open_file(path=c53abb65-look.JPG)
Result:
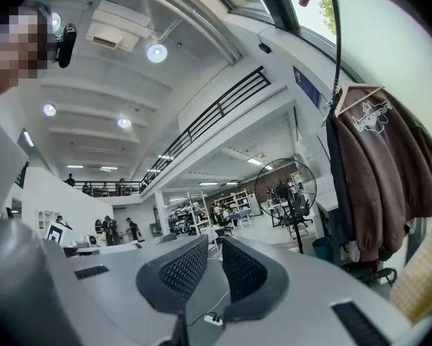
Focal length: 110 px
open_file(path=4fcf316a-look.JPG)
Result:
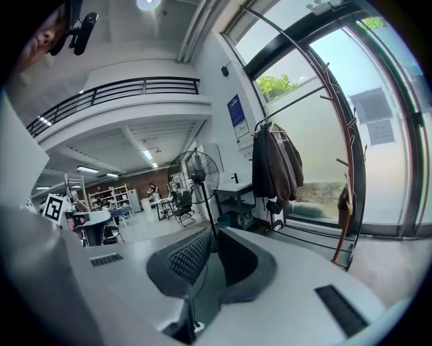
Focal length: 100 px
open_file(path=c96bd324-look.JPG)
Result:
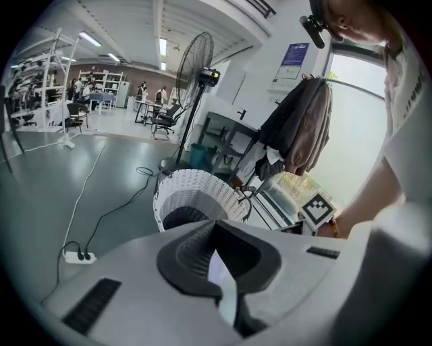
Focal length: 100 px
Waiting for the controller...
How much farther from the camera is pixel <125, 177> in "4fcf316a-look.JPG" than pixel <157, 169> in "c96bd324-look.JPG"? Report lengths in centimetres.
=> 380 centimetres.
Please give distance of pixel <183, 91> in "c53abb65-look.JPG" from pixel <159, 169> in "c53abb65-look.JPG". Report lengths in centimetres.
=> Approx. 348 centimetres.
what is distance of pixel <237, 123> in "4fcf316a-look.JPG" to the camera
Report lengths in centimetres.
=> Approx. 150 centimetres.
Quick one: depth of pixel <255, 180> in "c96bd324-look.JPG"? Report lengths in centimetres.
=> Approx. 117 centimetres.
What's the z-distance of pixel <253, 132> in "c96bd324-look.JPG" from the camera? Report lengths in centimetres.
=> Approx. 101 centimetres.
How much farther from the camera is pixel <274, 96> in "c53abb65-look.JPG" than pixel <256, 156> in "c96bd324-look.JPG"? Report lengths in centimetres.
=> 96 centimetres.
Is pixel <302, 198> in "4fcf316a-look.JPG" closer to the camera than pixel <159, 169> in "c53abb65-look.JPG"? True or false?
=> True.
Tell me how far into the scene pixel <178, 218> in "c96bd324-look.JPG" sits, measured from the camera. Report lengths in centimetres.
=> Approx. 60 centimetres.
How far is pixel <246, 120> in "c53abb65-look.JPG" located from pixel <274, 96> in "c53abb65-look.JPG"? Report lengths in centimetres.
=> Approx. 70 centimetres.
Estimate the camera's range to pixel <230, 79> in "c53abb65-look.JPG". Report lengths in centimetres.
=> Approx. 279 centimetres.
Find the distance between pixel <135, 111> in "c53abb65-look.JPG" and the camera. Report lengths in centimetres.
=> Approx. 453 centimetres.
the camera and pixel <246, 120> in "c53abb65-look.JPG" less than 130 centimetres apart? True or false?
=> False.
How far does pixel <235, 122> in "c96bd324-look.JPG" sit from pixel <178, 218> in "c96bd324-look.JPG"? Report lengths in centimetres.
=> Approx. 91 centimetres.
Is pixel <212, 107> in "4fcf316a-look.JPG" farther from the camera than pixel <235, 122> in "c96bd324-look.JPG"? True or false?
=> True.
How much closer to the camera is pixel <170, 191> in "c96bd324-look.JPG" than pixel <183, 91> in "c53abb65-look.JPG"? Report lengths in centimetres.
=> 347 centimetres.
